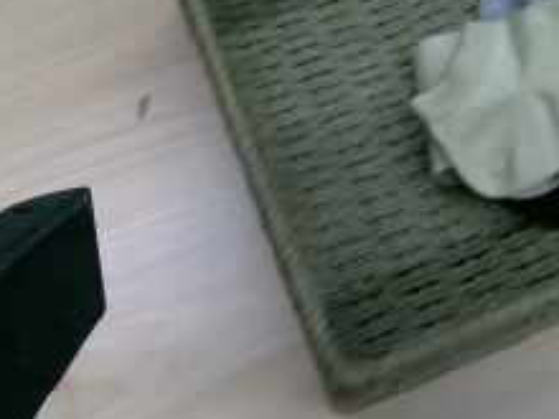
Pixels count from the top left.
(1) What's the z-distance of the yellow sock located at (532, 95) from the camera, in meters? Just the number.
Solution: 0.250
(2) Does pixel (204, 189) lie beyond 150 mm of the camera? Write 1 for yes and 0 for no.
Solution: 1
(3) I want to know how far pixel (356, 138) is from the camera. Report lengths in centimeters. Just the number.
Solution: 29.7
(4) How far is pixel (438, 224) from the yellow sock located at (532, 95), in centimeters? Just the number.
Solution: 7.7
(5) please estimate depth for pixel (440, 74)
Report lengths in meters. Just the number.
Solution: 0.278
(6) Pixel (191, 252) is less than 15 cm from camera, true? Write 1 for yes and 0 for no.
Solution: 0
